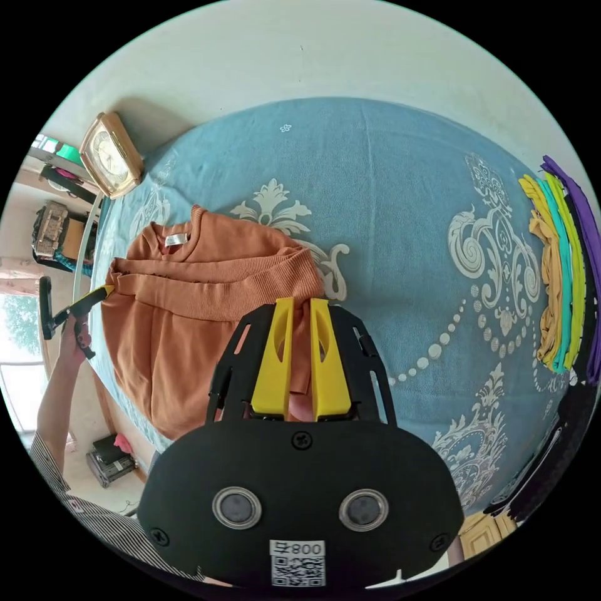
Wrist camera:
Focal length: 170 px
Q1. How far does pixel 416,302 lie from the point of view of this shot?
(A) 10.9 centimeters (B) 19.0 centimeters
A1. (B) 19.0 centimeters

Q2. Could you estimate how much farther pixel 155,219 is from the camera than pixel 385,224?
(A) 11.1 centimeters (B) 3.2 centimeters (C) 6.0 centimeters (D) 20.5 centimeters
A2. (A) 11.1 centimeters

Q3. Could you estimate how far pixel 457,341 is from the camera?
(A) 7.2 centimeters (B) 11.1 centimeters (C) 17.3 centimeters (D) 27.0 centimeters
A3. (C) 17.3 centimeters

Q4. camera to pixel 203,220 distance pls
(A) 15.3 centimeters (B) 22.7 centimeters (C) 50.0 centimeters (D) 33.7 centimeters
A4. (B) 22.7 centimeters

